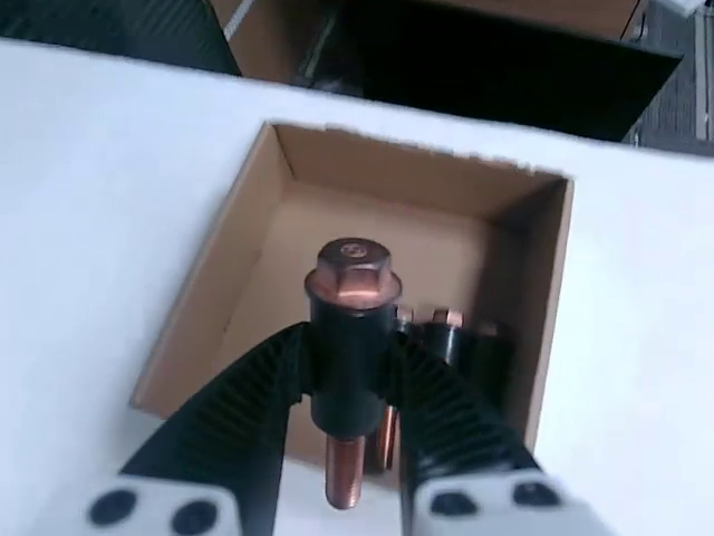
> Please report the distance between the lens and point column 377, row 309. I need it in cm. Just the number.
11.7
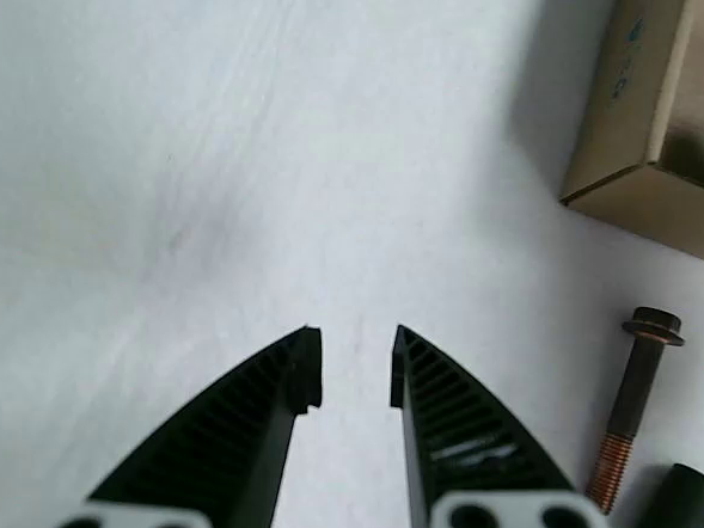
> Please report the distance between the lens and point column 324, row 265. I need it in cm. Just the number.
20.3
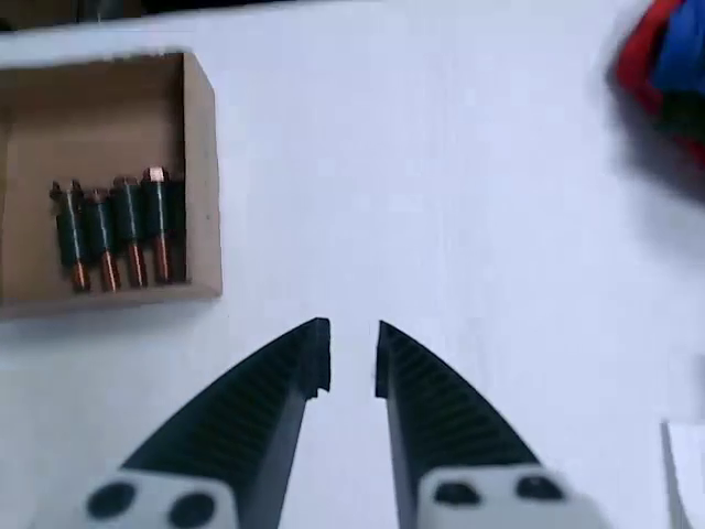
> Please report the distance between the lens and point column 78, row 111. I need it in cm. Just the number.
35.2
